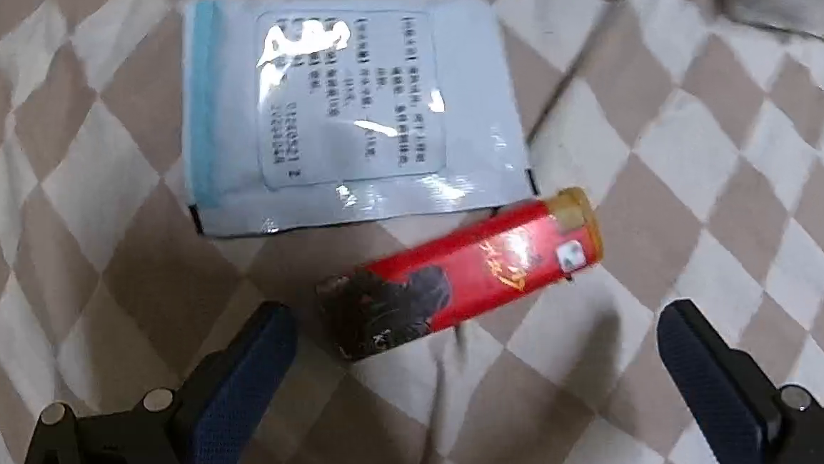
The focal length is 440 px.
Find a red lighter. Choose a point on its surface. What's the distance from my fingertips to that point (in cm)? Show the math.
Where the fingertips would meet: pixel (473, 294), depth: about 13.1 cm
Red lighter: pixel (417, 292), depth: about 10.9 cm
Forward = object depth - fingertip depth = 10.9 - 13.1 = -2.2 cm
Right of the fingertips: about -1.4 cm
Down from the fingertips: about -0.6 cm
Straight-line distance = sqrt(forward^2 + right^2 + down^2) = sqrt((-2.2)^2 + (-1.4)^2 + (-0.6)^2) = 2.7 cm
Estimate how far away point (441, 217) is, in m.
0.12
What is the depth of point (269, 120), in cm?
10.6
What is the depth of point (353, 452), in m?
0.10
